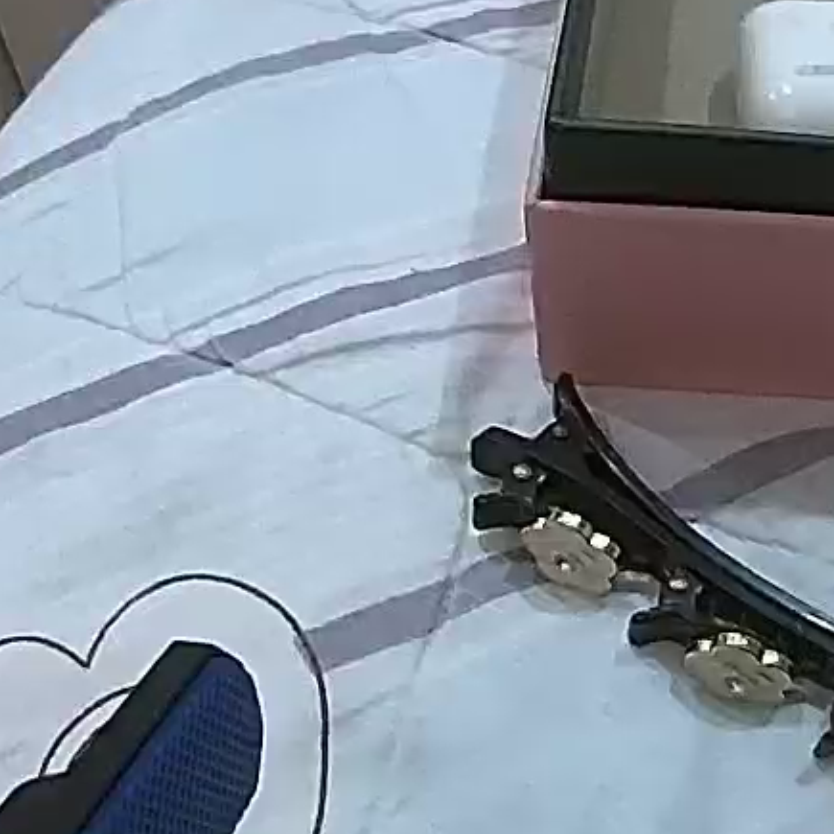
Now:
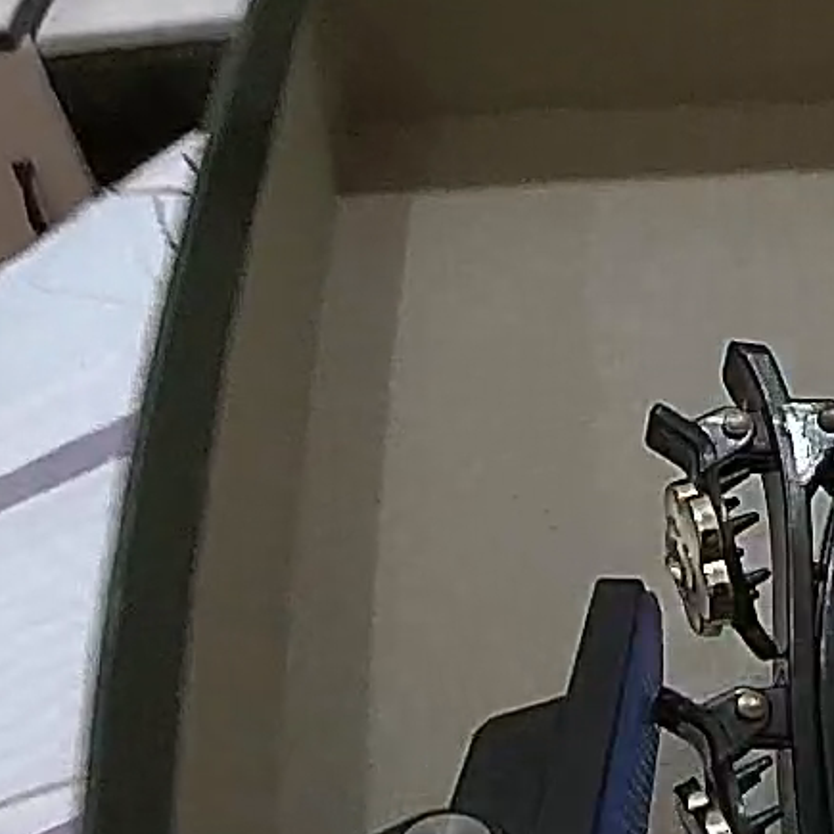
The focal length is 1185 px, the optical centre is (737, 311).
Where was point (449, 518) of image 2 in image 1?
out of view
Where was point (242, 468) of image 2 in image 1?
out of view
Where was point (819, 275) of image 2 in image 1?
out of view
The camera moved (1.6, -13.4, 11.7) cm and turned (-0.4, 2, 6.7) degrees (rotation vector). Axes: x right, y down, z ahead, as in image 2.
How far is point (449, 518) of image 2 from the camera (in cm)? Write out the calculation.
In image 1: out of view, so can't triangulate
Depth: about 17.2 cm
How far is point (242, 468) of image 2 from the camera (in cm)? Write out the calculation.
In image 1: out of view, so can't triangulate
Depth: about 14.2 cm
